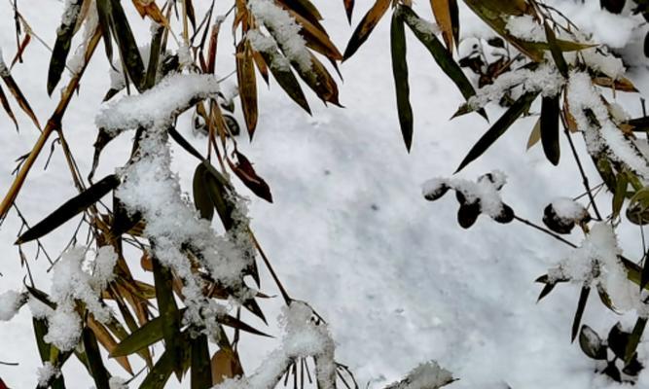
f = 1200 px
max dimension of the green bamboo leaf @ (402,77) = 8.5 centimetres
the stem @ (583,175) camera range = 76.5 centimetres
